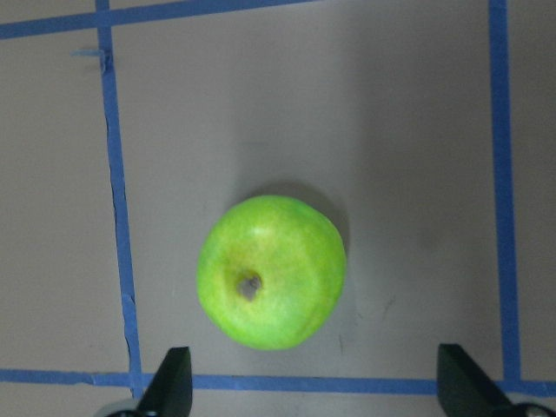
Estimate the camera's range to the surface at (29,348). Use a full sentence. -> From the viewpoint of this photo, the surface at (29,348) is 11.1 inches away.
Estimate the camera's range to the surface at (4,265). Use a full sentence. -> From the viewpoint of this photo, the surface at (4,265) is 11.1 inches away.
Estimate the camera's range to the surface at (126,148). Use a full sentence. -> From the viewpoint of this photo, the surface at (126,148) is 10.3 inches away.
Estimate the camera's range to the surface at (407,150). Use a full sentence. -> From the viewpoint of this photo, the surface at (407,150) is 9.2 inches away.
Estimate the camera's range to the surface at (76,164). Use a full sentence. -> From the viewpoint of this photo, the surface at (76,164) is 10.5 inches away.
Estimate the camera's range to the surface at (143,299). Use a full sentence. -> From the viewpoint of this photo, the surface at (143,299) is 10.5 inches away.
